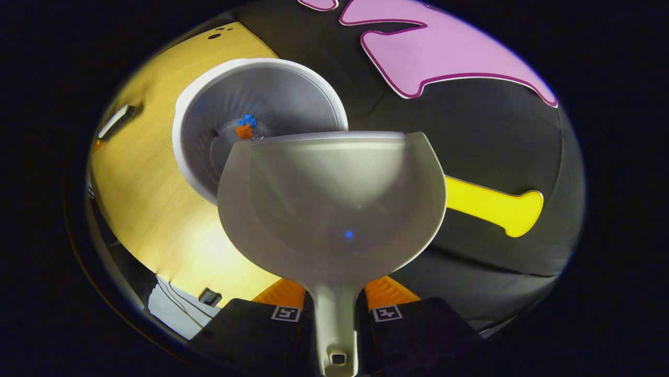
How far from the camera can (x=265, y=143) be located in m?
0.169

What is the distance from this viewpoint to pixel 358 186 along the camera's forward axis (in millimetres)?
175

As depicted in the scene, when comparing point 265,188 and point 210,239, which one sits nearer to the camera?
point 265,188

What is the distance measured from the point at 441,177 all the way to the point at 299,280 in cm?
15.7

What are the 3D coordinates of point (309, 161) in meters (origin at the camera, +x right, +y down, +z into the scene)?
(-0.027, -0.037, 0.172)

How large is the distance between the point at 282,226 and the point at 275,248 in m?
0.031

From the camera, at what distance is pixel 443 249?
0.484 meters

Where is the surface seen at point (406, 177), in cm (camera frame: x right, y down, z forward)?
(7.6, -1.9, 16.7)

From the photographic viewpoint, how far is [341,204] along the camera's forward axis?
0.578 ft

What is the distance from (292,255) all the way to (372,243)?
76mm

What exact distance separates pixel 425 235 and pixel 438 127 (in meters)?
0.211

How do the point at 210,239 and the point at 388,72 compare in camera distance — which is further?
the point at 210,239

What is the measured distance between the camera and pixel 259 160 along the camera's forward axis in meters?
0.171

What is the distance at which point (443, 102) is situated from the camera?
0.174 meters

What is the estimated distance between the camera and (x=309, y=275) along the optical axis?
11.4cm

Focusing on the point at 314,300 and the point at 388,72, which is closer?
the point at 314,300

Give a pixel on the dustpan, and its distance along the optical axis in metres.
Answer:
(334, 204), 0.176 metres

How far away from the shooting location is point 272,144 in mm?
168

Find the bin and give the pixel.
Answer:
[261,99]
